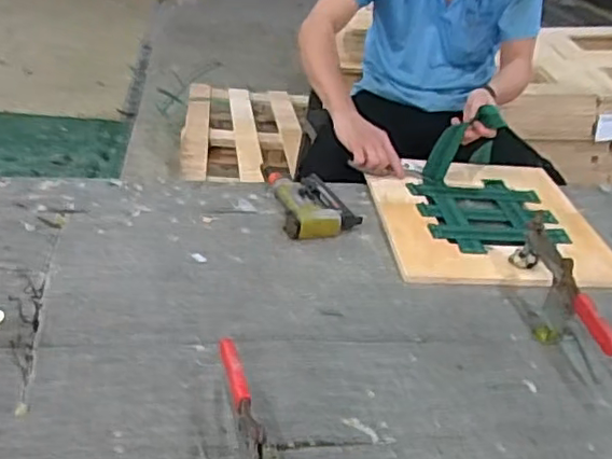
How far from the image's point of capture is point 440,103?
1.651 m

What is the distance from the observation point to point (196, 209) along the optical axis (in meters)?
1.149

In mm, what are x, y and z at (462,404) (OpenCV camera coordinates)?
(200, 225, 805)

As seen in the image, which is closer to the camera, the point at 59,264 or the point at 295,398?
the point at 295,398

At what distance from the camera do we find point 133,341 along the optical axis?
813 mm

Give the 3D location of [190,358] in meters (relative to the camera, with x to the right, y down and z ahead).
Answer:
(-0.150, 0.167, 0.802)

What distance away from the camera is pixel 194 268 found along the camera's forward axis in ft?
3.172

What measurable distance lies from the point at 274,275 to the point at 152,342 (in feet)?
0.800

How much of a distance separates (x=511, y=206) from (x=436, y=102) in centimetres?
48.1

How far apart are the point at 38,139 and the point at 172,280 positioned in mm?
1830

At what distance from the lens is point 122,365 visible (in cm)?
77.5

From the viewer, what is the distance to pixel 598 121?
7.320 ft

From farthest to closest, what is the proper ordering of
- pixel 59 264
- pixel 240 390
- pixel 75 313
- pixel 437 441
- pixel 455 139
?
pixel 455 139, pixel 59 264, pixel 75 313, pixel 437 441, pixel 240 390

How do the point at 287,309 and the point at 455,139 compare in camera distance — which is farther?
the point at 455,139

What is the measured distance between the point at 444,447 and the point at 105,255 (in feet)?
1.889

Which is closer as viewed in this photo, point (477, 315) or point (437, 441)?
point (437, 441)

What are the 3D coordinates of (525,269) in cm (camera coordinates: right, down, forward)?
(36.2, 7.1, 107.7)

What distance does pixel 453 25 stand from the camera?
157.4cm

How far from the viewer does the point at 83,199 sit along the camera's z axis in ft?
3.740

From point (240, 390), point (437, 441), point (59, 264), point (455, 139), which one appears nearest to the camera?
point (240, 390)

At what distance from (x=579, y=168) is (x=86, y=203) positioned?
1.841m

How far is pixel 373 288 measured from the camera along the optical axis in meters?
1.004

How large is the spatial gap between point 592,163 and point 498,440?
1828 mm
